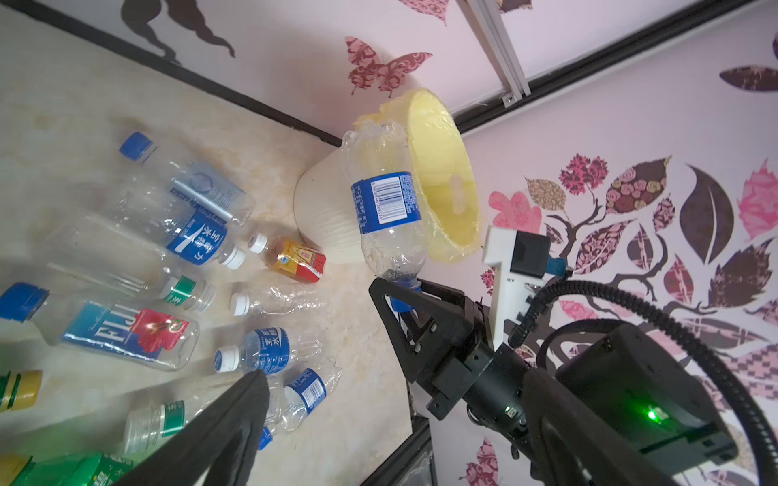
(1) Is the horizontal gap from the white cap at (228, 355) to the left edge bigger than half the image width?
Solution: no
(2) Which direction, right or left as seen in the image, should the white cap at (228, 355) be nudged to get it closer to the blue label at (385, 195)?
Solution: right
